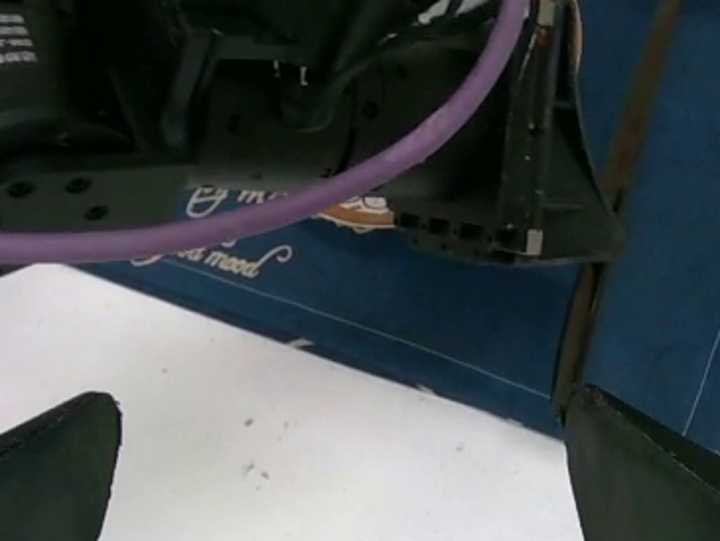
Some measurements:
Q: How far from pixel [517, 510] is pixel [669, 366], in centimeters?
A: About 10.8cm.
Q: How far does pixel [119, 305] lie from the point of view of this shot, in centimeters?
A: About 52.2cm.
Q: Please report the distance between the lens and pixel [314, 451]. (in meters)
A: About 0.447m.
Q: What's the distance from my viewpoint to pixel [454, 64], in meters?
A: About 0.268m.
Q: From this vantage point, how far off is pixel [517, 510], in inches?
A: About 15.8in.
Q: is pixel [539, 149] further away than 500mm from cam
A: No.
